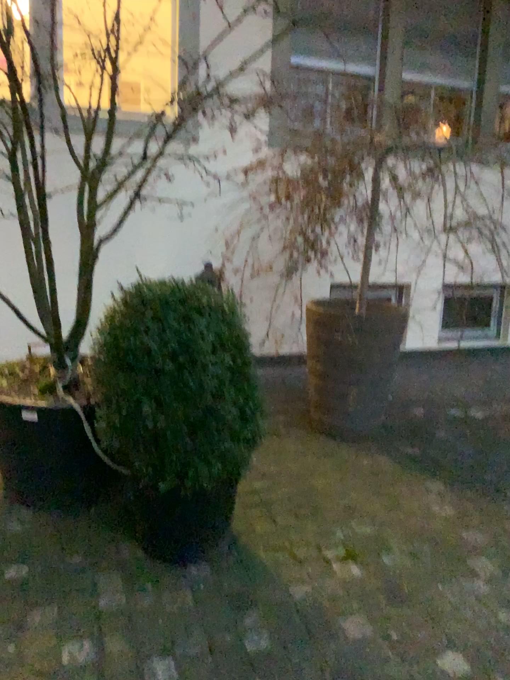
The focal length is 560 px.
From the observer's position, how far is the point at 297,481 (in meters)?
2.61

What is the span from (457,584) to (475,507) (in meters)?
0.60

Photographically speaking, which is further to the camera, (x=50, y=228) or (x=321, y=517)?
(x=50, y=228)

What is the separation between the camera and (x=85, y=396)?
7.46ft

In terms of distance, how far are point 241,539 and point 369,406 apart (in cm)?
128

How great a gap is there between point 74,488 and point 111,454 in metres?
0.34

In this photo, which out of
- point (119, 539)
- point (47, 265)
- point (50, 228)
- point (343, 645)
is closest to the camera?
point (343, 645)

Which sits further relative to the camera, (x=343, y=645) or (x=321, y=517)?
(x=321, y=517)

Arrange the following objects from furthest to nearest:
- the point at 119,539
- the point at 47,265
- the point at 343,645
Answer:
the point at 47,265 > the point at 119,539 > the point at 343,645

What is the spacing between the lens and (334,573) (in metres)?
2.11

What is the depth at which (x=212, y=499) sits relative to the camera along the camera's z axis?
206cm

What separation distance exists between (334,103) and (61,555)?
83.4 inches

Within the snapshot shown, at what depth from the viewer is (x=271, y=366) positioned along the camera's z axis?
4.22m

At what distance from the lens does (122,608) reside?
1789mm

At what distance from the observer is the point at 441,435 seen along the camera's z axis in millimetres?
3045

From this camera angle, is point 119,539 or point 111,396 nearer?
point 111,396

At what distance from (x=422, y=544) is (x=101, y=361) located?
4.55 ft

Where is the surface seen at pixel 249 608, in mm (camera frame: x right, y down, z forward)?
(-14, 903, 1844)

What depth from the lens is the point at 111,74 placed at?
2.08 meters

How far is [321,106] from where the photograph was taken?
2.46 metres

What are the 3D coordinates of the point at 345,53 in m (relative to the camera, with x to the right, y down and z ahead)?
(0.70, -2.13, 4.29)

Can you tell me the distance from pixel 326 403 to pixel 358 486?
67cm

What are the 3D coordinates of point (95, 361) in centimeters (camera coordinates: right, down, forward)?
(-55, 10, 196)
